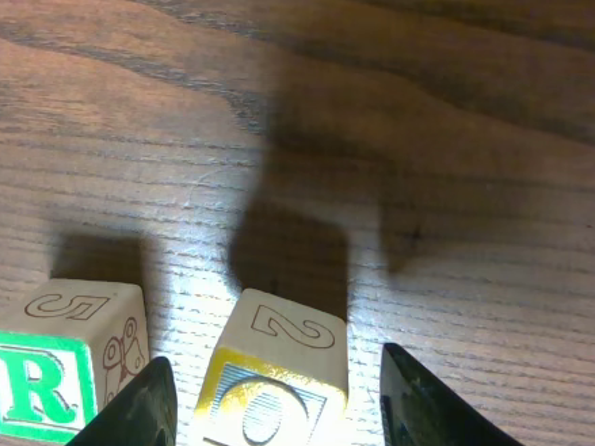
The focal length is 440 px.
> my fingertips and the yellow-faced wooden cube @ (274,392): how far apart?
0.3 centimeters
